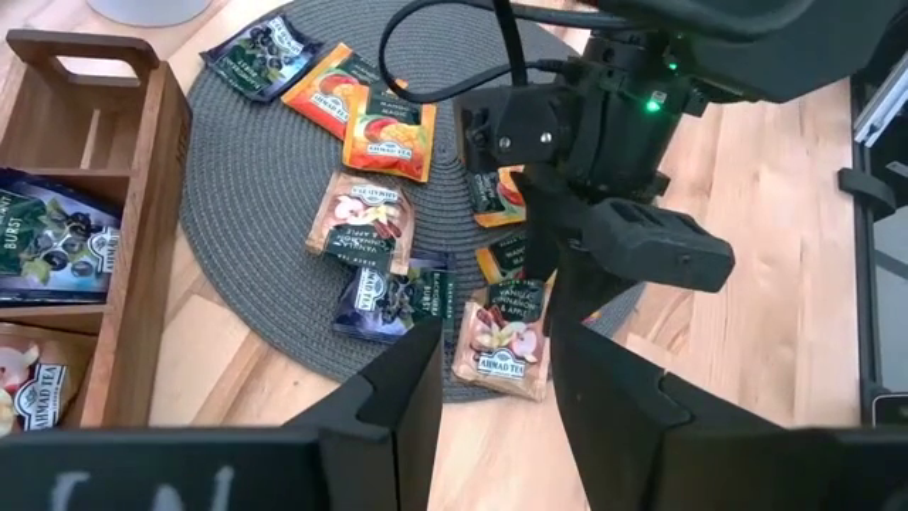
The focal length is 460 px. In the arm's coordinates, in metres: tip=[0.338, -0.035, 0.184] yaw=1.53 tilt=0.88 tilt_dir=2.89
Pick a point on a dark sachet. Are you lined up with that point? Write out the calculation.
Dark sachet: pixel (389, 300)
Where the gripper would land if lowered straight down: (398, 440)
Error right in the picture ≈ -0.013 m
Error up in the picture ≈ 0.082 m
Picture right, in the arm's axes = (cos(yaw), sin(yaw)) = (cos(1.53), sin(1.53)) = (0.041, 0.999)
Picture up, in the arm's axes = (-sin(yaw), cos(yaw)) = (-0.999, 0.041)
Move = error right * picture right + error up * picture up = -0.013 * (0.041, 0.999) + 0.082 * (-0.999, 0.041) = (-0.082, -0.010) m
Goal = tip + move = (0.338, -0.035) + (-0.082, -0.010) = (0.256, -0.045) m
Distance to move = sqrt((-0.082)^2 + (-0.010)^2) = 0.083 m
Lined up (within 0.02 m)? 0.083 >= 0.02, so no
